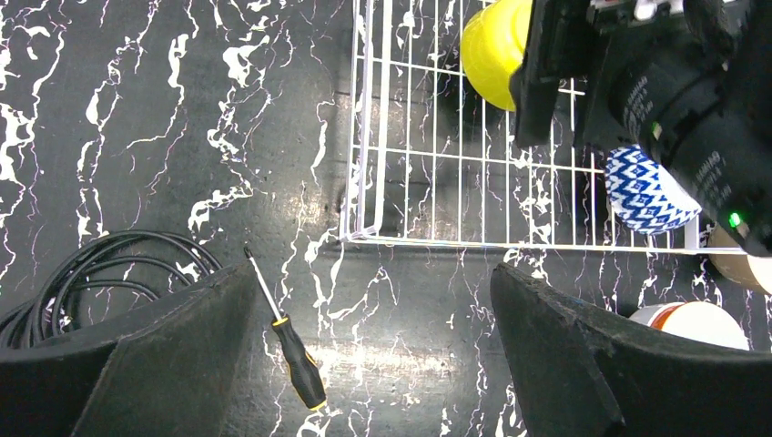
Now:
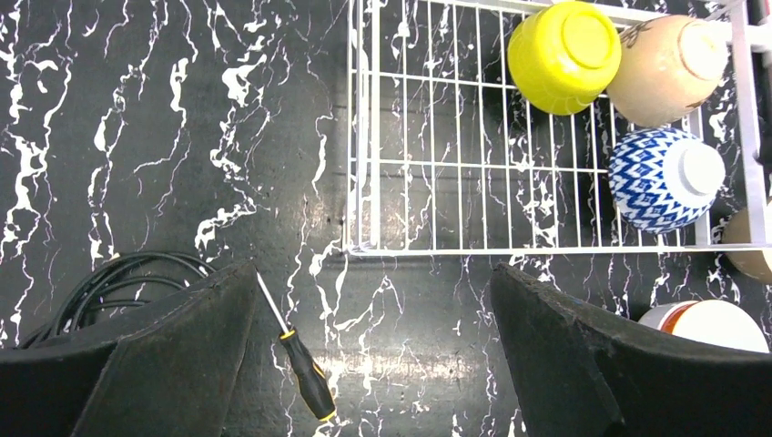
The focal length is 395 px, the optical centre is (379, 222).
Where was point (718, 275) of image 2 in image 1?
[703, 279]
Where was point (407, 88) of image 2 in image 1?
[411, 78]
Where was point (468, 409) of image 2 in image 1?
[458, 402]
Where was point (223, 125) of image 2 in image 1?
[222, 104]
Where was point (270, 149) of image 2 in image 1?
[270, 132]
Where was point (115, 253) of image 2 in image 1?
[104, 231]
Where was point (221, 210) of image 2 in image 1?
[217, 192]
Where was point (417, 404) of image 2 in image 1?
[408, 396]
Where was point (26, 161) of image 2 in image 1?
[12, 130]
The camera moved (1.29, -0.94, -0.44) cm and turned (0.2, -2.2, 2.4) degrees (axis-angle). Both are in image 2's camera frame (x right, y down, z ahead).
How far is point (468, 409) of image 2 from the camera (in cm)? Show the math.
In image 1: (458, 402)
Lens distortion: small
Without the rotation = (458, 402) rotated by (-0.2, 2.2, -2.4) degrees = (482, 401)
Parallax in x = 482 - 468 = 14 px
Pixels from centre = 482 - 379 = 103 px
Depth = (focal length · move right - pixels from centre · move ahead) / parallax = (395 · 1.29 - 103 · (-0.44)) / 14 = (509.55 - (-45.32)) / 14 = 554.87 / 14 = 39.6 cm
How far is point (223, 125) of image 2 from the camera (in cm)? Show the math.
In image 1: (222, 104)
Lens distortion: small
Without the rotation = (222, 104) rotated by (-0.2, 2.2, -2.4) degrees = (235, 113)
Parallax in x = 235 - 223 = 12 px
Pixels from centre = 235 - 379 = -144 px
Depth = (focal length · move right - pixels from centre · move ahead) / parallax = (395 · 1.29 - (-144) · (-0.44)) / 12 = (509.55 - 63.36) / 12 = 446.19 / 12 = 37.2 cm
